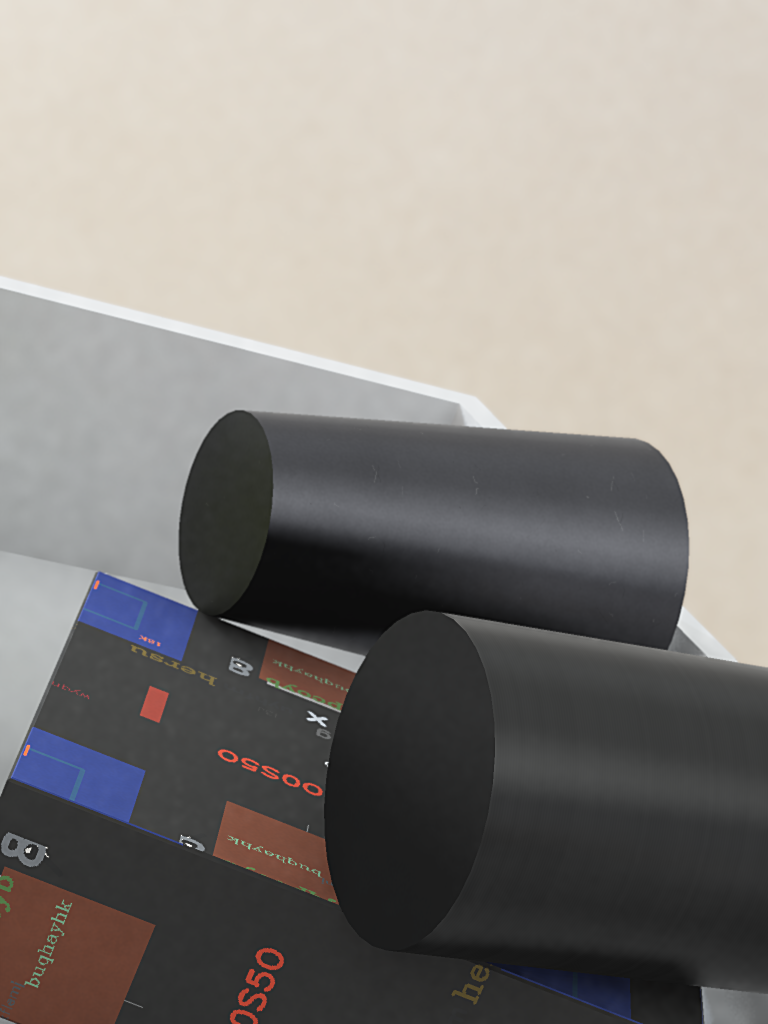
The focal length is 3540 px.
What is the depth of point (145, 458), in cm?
96.2
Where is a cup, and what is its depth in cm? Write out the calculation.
Pixel: (431, 529)
Opposite edges: (179, 524), (688, 560)
Apparent size = √((688 − 179)² + (560 − 524)²) = 510 px
Real size ≈ 12.1 cm
Distance = focal length × real size / apparent size = 3540 × 12.1 / 510 = 84.0 cm
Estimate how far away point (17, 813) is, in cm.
69.8
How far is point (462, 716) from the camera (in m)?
0.671
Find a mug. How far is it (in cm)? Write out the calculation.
Pixel: (553, 803)
Opposite edges: (537, 967), (575, 635)
Apparent size = √((575 − 537)² + (967 − 635)²) = 334 px
Real size ≈ 6.5 cm
Distance = focal length × real size / apparent size = 3540 × 6.5 / 334 = 68.9 cm
